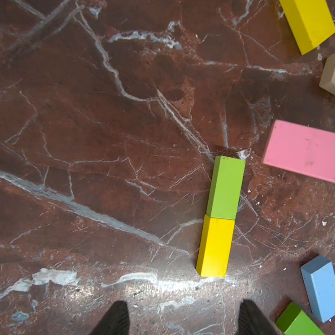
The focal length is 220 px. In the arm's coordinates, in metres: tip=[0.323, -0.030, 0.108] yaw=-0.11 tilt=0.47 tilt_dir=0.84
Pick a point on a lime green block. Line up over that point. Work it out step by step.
Lime green block: at (226, 188)
Spot straight below the gripper: (151, 240)
Error right in the image ≈ 0.063 m
Error up in the image ≈ 0.041 m
Image right, in the arm's axes = (cos(yaw), sin(yaw)) = (cos(-0.11), sin(-0.11)) = (0.994, -0.110)
Image up, in the arm's axes = (-sin(yaw), cos(yaw)) = (0.110, 0.994)
Move = error right · image right + error up · image up = 0.063 · (0.994, -0.110) + 0.041 · (0.110, 0.994) = (0.067, 0.034) m
New position = tip + move = (0.323, -0.030) + (0.067, 0.034) = (0.390, 0.004) m
Length of the move = √(0.067² + 0.034²) = 0.075 m
Lined up already (within 0.02 m)? 0.075 ≥ 0.02, so no
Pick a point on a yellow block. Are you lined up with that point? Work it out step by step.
Yellow block: at (214, 245)
Spot straight below the gripper: (151, 240)
Error right in the image ≈ 0.053 m
Error up in the image ≈ -0.005 m
Image right, in the arm's axes = (cos(yaw), sin(yaw)) = (cos(-0.11), sin(-0.11)) = (0.994, -0.110)
Image up, in the arm's axes = (-sin(yaw), cos(yaw)) = (0.110, 0.994)
Move = error right · image right + error up · image up = 0.053 · (0.994, -0.110) + (-0.005) · (0.110, 0.994) = (0.052, -0.011) m
New position = tip + move = (0.323, -0.030) + (0.052, -0.011) = (0.375, -0.041) m
Length of the move = √(0.052² + (-0.011)²) = 0.053 m
Lined up (within 0.02 m)? 0.053 ≥ 0.02, so no
